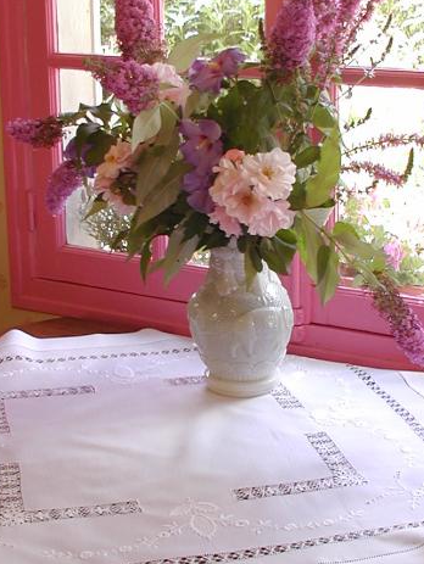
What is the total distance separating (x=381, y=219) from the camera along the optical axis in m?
2.17

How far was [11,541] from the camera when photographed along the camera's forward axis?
153cm

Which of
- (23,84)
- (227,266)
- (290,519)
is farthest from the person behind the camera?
(23,84)

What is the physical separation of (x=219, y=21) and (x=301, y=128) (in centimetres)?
54

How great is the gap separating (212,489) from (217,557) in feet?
0.57

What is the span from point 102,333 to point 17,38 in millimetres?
682

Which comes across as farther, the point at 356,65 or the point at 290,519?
the point at 356,65

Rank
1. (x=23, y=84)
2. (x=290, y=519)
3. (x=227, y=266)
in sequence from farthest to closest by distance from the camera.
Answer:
(x=23, y=84) > (x=227, y=266) > (x=290, y=519)

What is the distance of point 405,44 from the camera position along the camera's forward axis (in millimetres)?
2073

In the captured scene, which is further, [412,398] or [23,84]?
[23,84]

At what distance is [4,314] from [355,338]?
3.07 ft

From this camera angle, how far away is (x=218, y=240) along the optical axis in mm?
1801

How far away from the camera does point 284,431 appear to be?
1.83 metres

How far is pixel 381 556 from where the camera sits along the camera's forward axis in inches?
58.7

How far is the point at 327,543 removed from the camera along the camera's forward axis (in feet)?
4.98

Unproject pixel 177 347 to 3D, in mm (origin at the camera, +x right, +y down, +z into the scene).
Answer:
(-67, 126, 2227)

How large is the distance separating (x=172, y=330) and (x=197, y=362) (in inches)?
10.8

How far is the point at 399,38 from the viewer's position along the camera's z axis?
6.83 feet

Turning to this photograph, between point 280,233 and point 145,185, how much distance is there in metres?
0.23

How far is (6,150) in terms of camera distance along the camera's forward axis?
8.51 ft

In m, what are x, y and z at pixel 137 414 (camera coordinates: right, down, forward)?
(-0.12, 0.22, 1.90)

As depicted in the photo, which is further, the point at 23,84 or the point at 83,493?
the point at 23,84

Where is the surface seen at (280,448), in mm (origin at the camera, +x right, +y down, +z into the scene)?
(105, 254, 1765)
